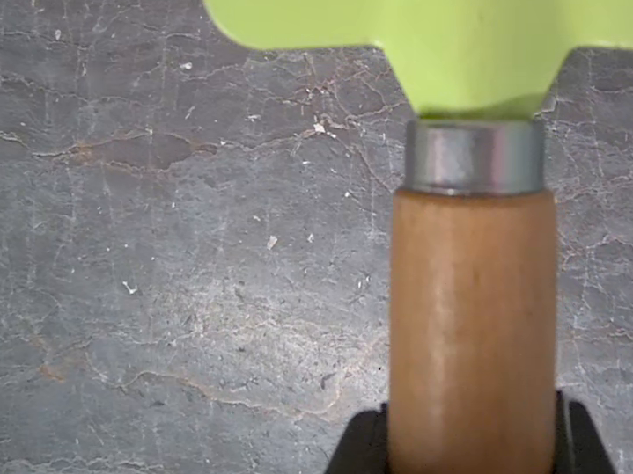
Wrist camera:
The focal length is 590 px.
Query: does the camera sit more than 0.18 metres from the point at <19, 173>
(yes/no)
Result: Yes.
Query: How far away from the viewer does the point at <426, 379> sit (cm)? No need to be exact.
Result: 8
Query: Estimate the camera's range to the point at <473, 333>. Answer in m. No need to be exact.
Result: 0.07
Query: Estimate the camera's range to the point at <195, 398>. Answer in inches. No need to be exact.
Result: 13
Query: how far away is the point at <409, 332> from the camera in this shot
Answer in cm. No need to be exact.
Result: 8
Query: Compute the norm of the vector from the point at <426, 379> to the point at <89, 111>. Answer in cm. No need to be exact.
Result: 28
